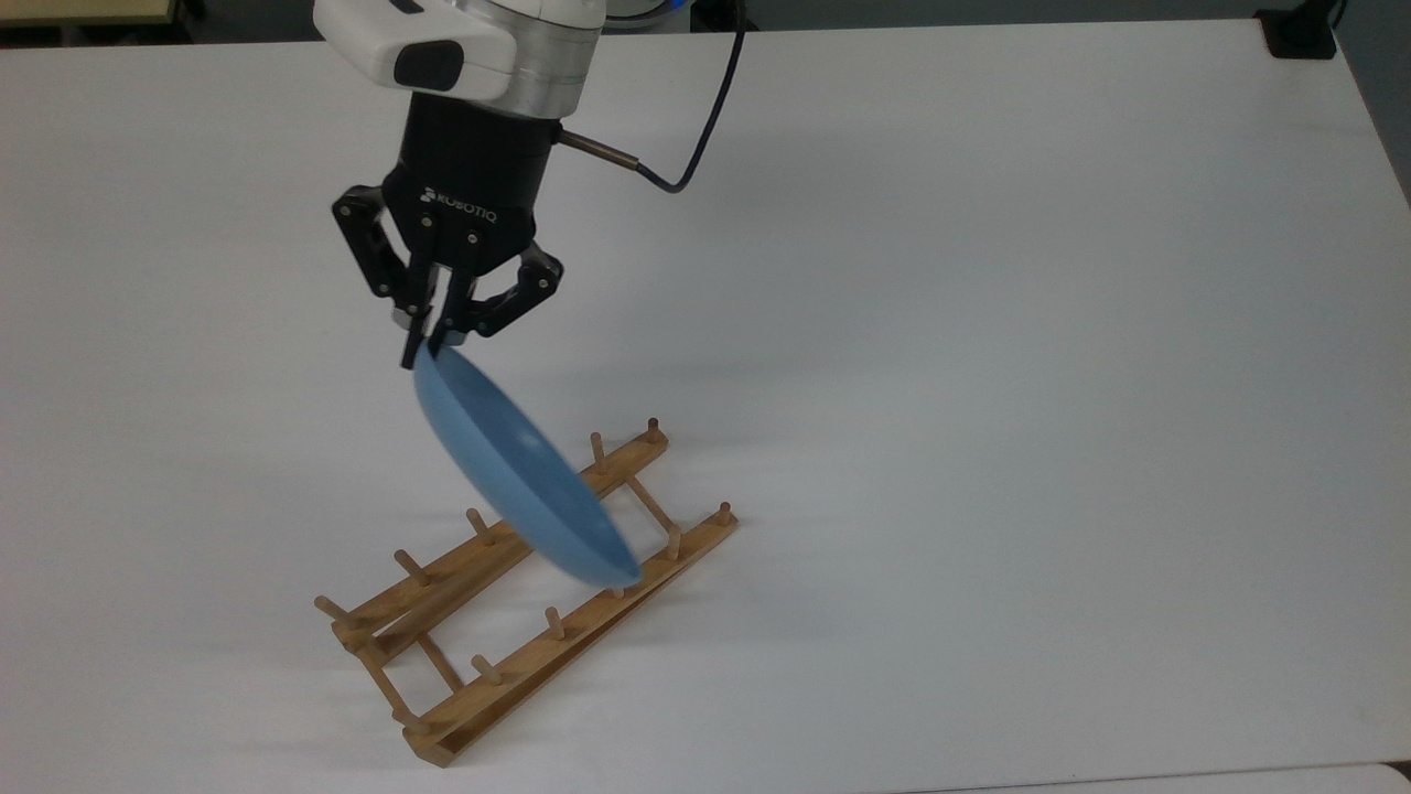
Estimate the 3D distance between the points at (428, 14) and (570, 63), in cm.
7.0
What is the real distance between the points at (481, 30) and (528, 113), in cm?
5.7
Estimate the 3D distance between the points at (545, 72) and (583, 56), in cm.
2.4
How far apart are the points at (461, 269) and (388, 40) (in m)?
0.147
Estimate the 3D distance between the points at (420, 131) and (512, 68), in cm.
6.5
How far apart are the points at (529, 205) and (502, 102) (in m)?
0.070
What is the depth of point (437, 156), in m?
0.492
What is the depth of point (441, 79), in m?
0.448
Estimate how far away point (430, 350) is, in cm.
57.8
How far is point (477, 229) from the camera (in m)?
0.533
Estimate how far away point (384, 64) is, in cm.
42.8
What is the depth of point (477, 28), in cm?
44.2
